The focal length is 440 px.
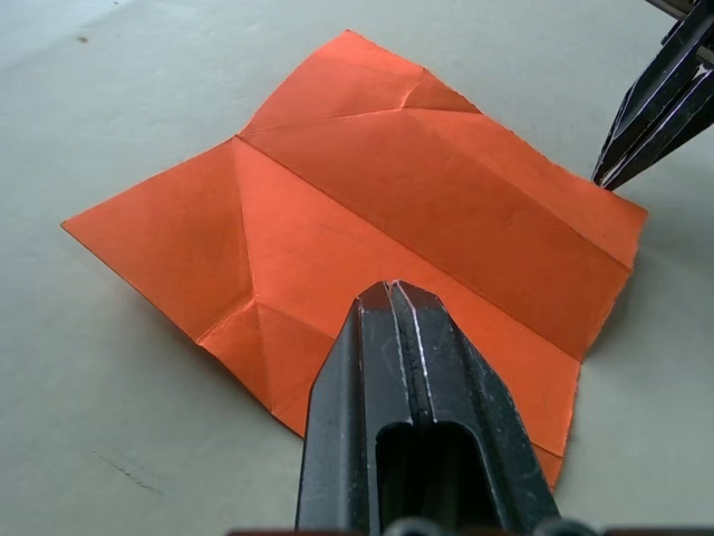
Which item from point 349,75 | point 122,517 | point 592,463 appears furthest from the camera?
point 349,75

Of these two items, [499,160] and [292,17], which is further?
[292,17]

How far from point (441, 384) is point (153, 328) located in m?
0.078

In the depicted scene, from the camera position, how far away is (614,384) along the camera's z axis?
13.5cm

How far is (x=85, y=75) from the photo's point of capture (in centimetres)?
15.8

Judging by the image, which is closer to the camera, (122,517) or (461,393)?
(461,393)

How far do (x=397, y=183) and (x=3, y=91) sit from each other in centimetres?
13.7

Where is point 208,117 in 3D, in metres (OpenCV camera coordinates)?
(-0.053, -0.053, 0.155)

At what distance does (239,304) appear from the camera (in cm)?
10.8

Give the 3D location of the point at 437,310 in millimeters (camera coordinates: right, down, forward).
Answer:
(14, 7, 74)

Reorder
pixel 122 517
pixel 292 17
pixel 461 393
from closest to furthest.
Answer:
1. pixel 461 393
2. pixel 122 517
3. pixel 292 17

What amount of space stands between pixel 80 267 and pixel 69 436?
0.139ft

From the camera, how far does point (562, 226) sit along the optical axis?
14.1 centimetres

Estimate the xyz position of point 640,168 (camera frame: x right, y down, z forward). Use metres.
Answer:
(0.106, -0.037, 0.163)

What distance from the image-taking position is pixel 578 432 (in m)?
0.123

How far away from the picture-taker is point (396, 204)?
5.40 inches

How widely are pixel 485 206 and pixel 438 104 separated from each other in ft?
0.136

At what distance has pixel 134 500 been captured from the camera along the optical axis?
9.4cm

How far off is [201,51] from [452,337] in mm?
165

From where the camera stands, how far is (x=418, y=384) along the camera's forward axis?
6.2 centimetres

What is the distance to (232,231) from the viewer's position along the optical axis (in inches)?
4.65

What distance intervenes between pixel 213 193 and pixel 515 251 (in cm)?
9.2

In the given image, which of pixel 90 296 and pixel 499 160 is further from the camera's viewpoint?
pixel 499 160
